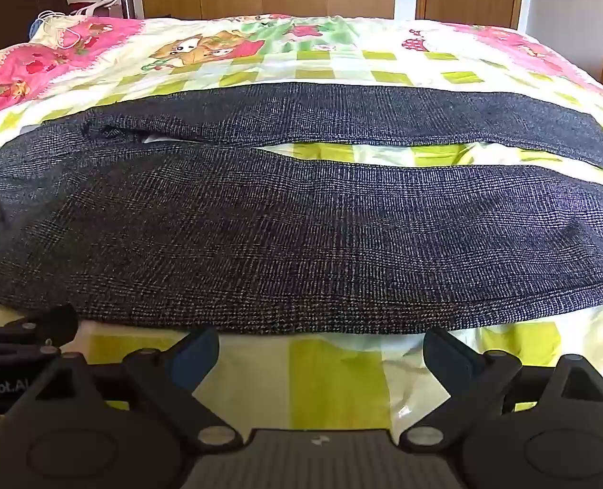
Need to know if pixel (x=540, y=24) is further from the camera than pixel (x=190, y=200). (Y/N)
Y
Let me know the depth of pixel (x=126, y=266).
0.168 meters
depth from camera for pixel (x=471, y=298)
0.149 meters
